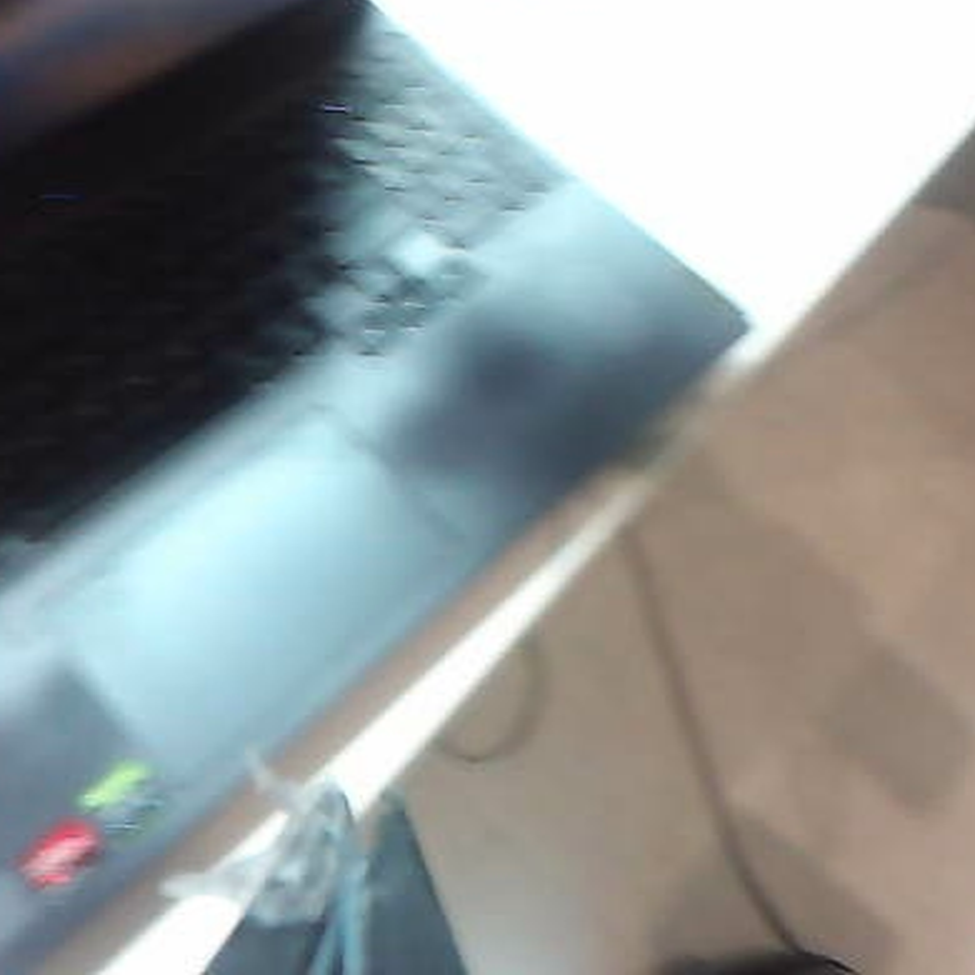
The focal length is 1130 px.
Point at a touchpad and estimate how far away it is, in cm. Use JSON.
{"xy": [226, 626], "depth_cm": 37.6}
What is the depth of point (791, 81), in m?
0.57
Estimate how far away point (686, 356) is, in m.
0.45
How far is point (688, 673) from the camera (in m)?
1.19
